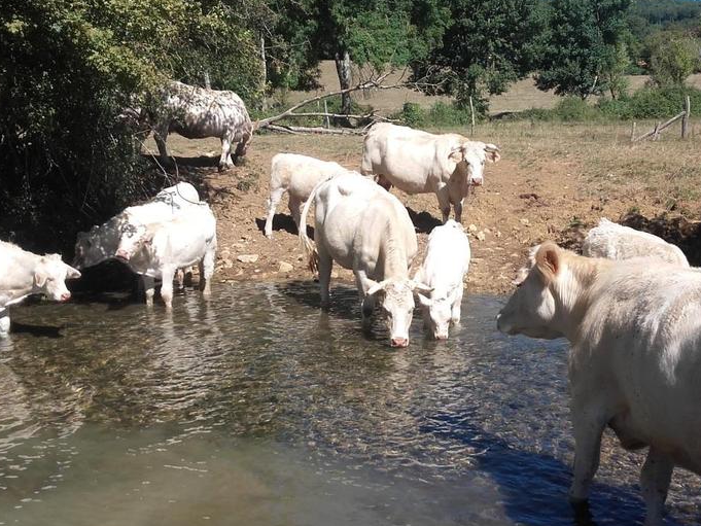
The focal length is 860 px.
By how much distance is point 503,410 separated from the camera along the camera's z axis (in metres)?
9.01

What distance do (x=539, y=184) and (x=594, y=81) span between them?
4657cm

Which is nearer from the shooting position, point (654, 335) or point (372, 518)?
point (654, 335)

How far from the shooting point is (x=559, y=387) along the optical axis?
9.63 metres

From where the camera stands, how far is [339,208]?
13.9 m

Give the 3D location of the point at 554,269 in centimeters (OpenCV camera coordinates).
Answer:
(161, 5, 668)

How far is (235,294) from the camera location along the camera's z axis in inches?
608

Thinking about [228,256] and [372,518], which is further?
[228,256]

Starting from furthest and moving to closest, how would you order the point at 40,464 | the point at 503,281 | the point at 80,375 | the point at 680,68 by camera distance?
the point at 680,68 → the point at 503,281 → the point at 80,375 → the point at 40,464

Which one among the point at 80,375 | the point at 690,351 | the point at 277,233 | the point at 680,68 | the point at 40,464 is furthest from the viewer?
the point at 680,68

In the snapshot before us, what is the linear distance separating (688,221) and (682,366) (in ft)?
43.5

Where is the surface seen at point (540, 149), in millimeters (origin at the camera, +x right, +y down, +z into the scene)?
(5595, -3331, 24809)

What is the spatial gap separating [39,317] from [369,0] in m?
37.4

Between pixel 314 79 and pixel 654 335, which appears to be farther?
pixel 314 79

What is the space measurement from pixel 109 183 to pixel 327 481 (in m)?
10.5

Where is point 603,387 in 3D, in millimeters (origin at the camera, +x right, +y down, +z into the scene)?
(1724, 850, 5727)

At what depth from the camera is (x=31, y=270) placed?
12946 mm

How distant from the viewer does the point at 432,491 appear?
23.6 ft

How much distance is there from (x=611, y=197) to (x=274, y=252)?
7.63 m

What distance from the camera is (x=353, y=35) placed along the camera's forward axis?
152 ft

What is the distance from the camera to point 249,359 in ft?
36.7

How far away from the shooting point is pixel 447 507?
6.88m

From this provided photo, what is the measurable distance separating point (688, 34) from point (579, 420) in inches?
577
